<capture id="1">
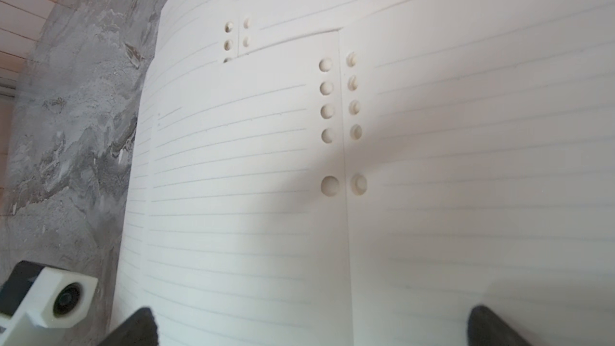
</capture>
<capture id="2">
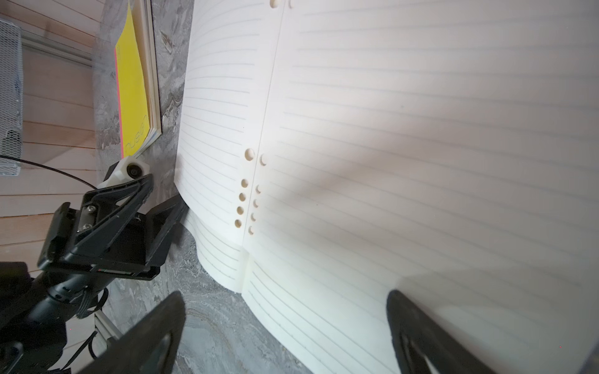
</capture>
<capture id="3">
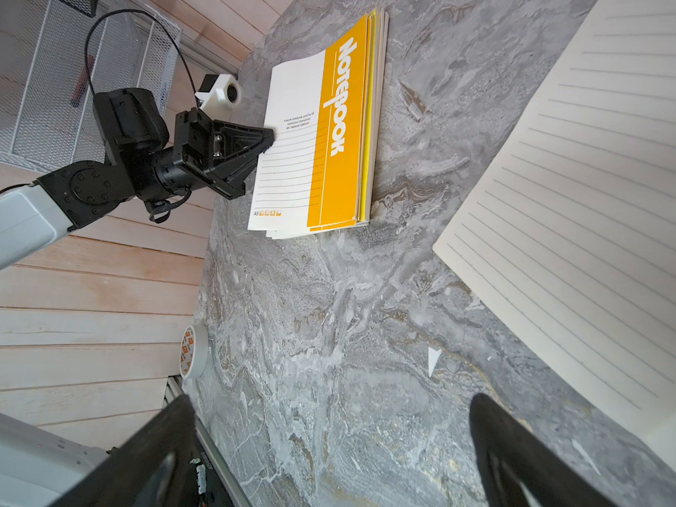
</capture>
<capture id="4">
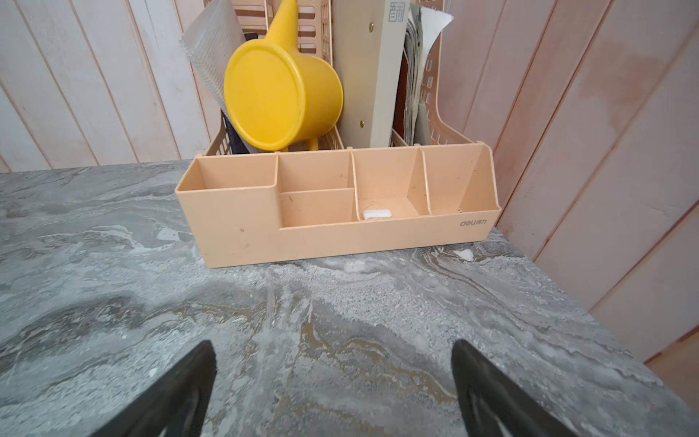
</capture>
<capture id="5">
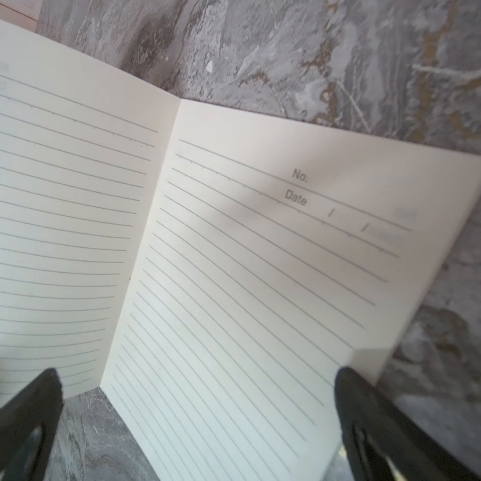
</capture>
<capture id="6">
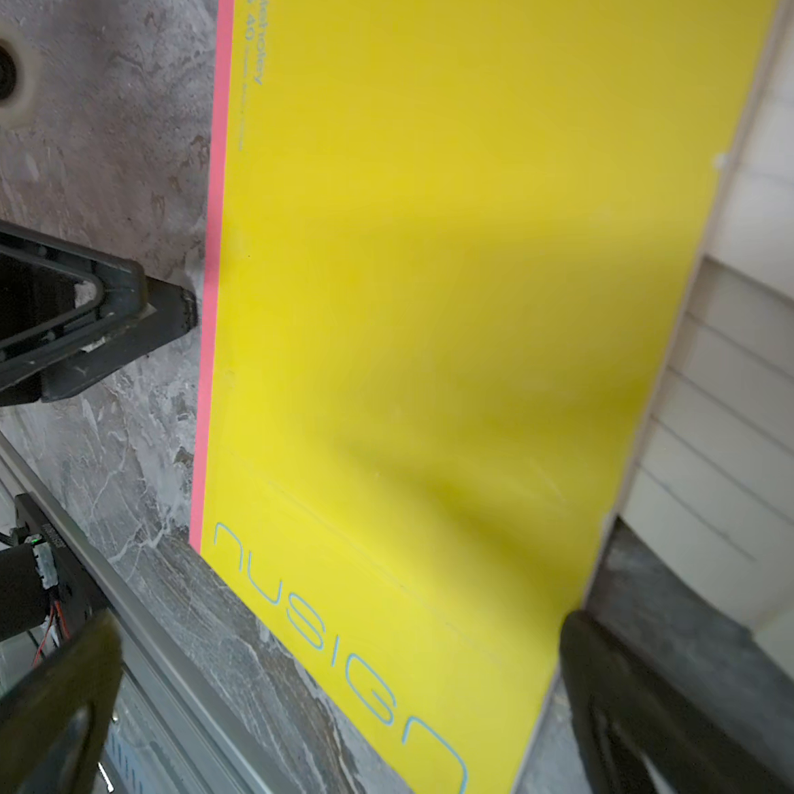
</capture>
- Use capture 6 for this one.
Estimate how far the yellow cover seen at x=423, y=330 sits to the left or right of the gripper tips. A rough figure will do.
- 19 mm right
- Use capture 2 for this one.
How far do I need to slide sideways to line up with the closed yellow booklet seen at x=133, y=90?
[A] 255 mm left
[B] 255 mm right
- A
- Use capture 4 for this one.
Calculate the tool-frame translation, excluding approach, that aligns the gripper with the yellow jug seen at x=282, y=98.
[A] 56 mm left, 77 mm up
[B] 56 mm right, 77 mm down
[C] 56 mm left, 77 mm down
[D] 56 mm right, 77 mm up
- A
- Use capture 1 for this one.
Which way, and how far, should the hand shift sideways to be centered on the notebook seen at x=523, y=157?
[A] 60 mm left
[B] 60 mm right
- B
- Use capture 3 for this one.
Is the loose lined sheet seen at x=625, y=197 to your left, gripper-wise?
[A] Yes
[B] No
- B
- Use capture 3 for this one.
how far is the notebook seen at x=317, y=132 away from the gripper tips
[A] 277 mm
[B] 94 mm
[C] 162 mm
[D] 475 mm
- A
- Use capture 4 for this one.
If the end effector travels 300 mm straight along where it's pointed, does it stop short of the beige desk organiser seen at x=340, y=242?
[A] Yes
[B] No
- B
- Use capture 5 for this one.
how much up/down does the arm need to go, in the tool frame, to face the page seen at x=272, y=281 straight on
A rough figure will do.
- 13 mm up
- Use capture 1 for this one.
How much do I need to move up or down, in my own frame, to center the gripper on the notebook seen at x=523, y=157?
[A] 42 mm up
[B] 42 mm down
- A
